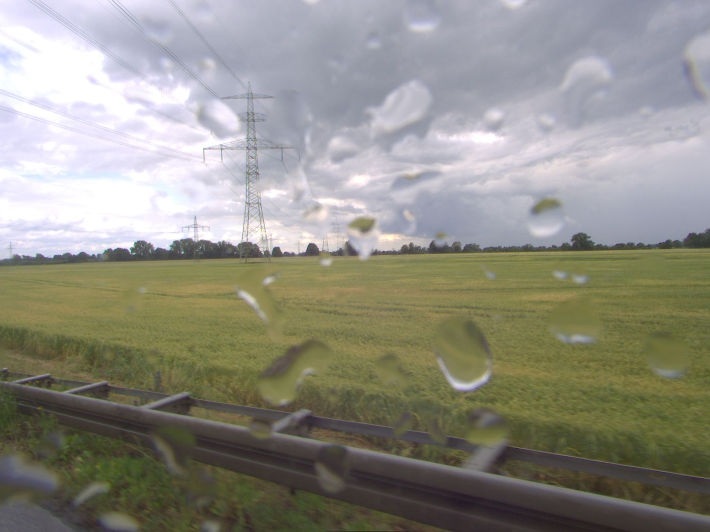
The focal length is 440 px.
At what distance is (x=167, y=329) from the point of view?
1523 cm

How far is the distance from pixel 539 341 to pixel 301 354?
6.56 meters

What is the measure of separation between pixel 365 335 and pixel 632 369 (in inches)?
274

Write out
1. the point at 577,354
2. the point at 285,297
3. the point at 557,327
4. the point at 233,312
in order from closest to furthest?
the point at 577,354 → the point at 557,327 → the point at 233,312 → the point at 285,297

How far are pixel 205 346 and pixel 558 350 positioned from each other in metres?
9.21

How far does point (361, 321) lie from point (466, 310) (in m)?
5.59

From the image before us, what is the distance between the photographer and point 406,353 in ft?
36.3

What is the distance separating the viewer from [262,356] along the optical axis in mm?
10601

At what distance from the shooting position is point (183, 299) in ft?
93.0

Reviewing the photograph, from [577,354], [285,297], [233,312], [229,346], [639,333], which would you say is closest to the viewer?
[577,354]

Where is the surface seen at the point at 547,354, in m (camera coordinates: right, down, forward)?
(4.67, 2.07, 10.35)

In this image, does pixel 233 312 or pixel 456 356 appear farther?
pixel 233 312

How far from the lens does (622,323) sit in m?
15.2

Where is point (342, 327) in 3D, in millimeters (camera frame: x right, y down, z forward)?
(-421, 2009, 14668)

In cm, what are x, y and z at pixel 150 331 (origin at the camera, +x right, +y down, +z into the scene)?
(-668, 206, 1444)

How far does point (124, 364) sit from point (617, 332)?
14.1 metres

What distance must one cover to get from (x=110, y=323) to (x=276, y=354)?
9.01 metres

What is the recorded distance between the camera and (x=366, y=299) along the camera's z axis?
982 inches

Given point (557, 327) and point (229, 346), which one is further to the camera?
point (557, 327)

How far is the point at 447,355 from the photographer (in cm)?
1064

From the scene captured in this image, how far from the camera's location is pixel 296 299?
84.3 ft

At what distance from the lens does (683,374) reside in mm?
8620

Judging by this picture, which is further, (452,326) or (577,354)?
(452,326)
